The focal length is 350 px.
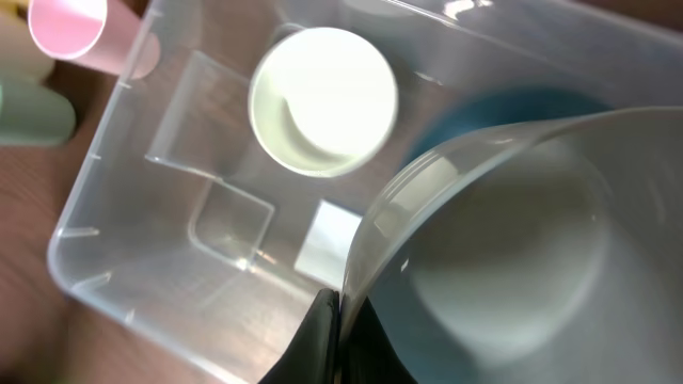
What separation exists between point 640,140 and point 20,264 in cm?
54.7

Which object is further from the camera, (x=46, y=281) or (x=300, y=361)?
(x=46, y=281)

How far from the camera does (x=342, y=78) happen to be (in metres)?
0.303

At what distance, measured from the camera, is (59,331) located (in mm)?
378

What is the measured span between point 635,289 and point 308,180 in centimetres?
25.1

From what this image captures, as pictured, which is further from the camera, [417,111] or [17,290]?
[17,290]

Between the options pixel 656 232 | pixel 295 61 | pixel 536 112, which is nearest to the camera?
pixel 656 232

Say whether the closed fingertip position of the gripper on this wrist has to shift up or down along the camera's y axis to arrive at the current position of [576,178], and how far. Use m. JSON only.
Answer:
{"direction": "up", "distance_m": 0.040}

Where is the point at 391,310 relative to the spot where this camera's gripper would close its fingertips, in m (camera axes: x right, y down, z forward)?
(0.022, 0.015, 0.048)

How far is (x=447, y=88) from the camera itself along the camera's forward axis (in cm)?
30.8

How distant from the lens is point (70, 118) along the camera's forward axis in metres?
0.367

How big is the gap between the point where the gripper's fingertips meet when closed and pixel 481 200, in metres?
0.086

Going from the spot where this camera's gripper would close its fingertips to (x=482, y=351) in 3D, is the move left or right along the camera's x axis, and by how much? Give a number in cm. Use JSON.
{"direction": "right", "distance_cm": 6.3}

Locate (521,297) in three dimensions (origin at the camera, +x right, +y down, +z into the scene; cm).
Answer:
(8.1, 4.7, 15.2)

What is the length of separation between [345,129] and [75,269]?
22.7 cm

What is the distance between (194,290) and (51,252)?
112mm

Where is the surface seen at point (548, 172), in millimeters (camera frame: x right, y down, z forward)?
(88, -8, 144)

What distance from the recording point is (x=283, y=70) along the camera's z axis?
0.299 metres

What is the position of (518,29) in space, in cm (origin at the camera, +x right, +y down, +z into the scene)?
(10.6, -9.5, 20.3)

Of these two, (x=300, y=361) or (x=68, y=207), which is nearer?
(x=300, y=361)

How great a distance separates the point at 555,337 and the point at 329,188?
221mm

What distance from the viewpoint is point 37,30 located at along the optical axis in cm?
29.4

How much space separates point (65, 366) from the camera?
37.6 cm

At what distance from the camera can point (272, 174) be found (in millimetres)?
342

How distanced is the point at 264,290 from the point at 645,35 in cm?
33.3

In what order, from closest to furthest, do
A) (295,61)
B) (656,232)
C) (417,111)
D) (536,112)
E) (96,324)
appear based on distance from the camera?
(656,232) < (536,112) < (295,61) < (417,111) < (96,324)

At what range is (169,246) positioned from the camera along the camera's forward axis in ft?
1.150
